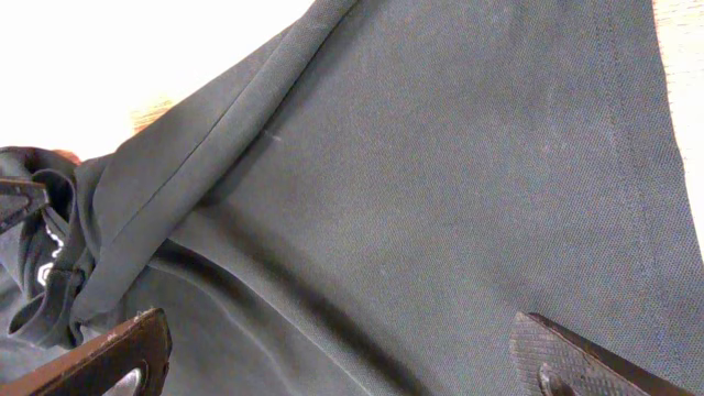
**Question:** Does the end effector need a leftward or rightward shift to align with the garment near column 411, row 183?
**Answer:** right

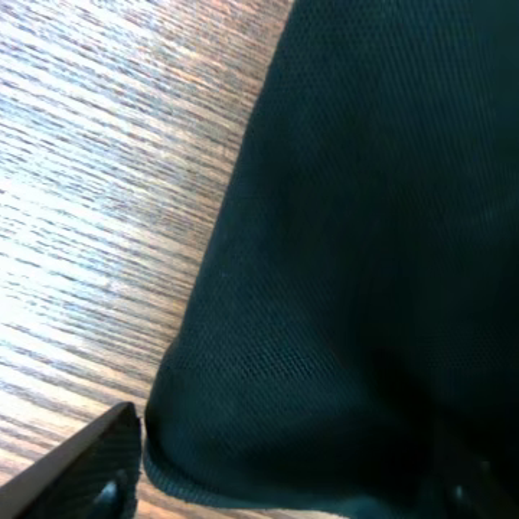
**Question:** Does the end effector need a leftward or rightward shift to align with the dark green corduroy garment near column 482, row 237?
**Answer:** right

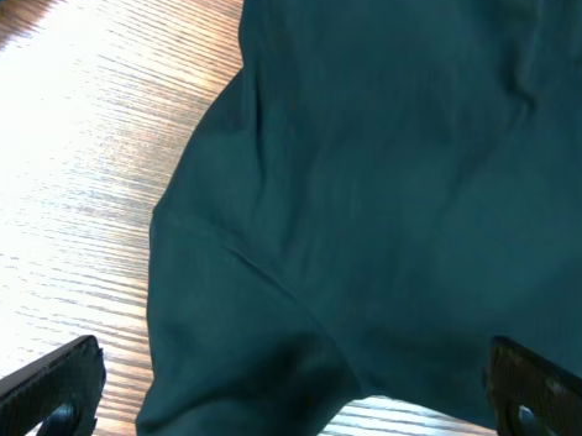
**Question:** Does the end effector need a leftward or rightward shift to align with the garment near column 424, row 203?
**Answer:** right

